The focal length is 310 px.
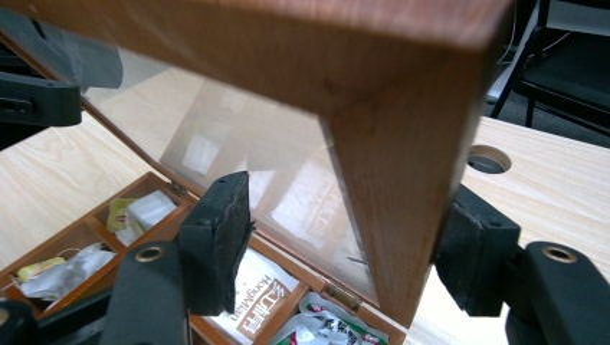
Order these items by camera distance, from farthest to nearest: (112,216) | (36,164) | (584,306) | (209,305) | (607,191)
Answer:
(36,164), (607,191), (112,216), (209,305), (584,306)

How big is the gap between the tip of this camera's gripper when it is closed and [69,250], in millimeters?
256

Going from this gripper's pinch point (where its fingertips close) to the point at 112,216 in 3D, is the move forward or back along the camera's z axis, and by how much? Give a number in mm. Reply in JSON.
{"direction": "forward", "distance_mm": 162}

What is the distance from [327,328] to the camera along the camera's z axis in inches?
7.47

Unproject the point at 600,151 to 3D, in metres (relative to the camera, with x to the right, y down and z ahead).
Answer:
(0.331, -0.023, 0.347)

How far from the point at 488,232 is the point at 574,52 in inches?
47.94

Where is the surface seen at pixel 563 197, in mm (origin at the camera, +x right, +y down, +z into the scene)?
(255, 25, 305)

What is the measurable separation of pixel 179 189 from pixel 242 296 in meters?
0.118

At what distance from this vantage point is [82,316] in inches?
2.43

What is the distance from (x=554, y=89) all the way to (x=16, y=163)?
1161mm

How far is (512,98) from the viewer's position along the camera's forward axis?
4.994 ft

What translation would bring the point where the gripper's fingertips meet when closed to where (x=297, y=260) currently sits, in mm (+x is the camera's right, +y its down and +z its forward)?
(-14, 54, 101)

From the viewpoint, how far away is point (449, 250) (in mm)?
80

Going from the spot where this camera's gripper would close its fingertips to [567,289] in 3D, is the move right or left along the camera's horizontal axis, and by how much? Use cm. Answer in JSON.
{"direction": "right", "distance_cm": 3.6}

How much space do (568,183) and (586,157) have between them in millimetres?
55

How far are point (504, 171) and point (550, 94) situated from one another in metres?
0.716

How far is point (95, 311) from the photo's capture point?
63 millimetres

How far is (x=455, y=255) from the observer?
0.078 meters

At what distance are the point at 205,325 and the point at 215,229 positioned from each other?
6.01 inches

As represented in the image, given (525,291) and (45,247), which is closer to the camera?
(525,291)

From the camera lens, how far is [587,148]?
35.2cm

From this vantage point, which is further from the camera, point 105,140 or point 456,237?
point 105,140

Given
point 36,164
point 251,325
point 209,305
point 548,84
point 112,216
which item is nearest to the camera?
point 209,305

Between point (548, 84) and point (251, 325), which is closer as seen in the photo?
point (251, 325)

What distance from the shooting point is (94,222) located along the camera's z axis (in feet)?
0.839

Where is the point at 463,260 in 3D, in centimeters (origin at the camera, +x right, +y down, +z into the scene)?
(3.8, 2.1, 7.5)

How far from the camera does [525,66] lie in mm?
926
